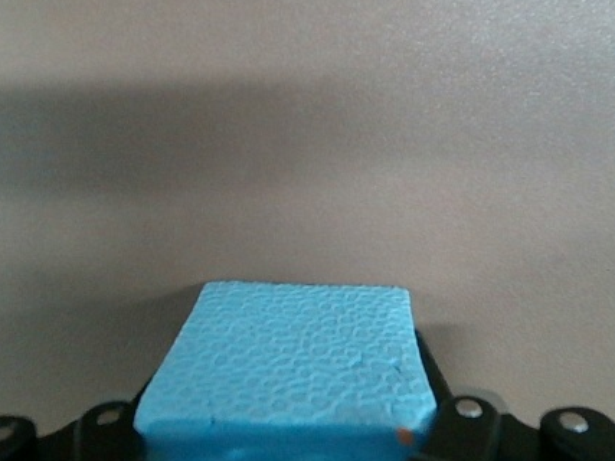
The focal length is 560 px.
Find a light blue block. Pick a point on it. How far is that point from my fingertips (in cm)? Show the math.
Where the fingertips would meet: pixel (303, 352), depth ≈ 16.4 cm
Light blue block: pixel (287, 388), depth ≈ 11.5 cm
Ahead = object depth - fingertip depth = 11.5 - 16.4 = -4.9 cm
Right of the fingertips ≈ 0.0 cm
Down from the fingertips ≈ -1.0 cm
Distance = sqrt(ahead^2 + right^2 + down^2) = sqrt((-4.9)^2 + 0.0^2 + (-1.0)^2) = 5.0 cm
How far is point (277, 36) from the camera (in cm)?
14.9
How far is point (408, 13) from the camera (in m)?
0.147
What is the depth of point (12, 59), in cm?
15.1
